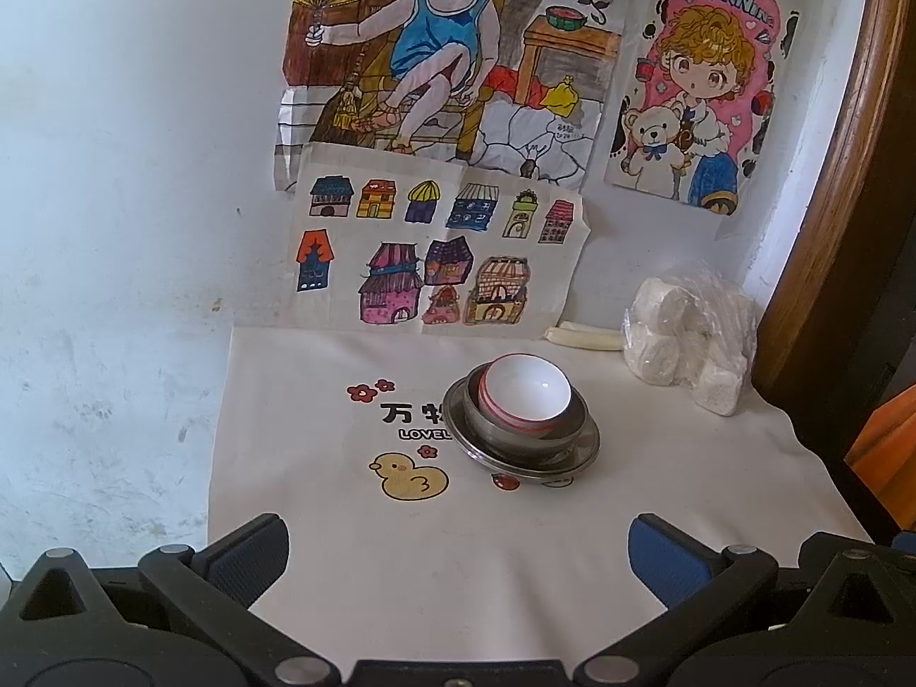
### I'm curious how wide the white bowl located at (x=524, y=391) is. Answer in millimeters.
85

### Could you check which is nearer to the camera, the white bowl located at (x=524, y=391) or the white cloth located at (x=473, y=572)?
white cloth

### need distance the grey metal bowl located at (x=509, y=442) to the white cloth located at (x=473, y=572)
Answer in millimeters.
126

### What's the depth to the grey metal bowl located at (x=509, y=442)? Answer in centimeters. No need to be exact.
48

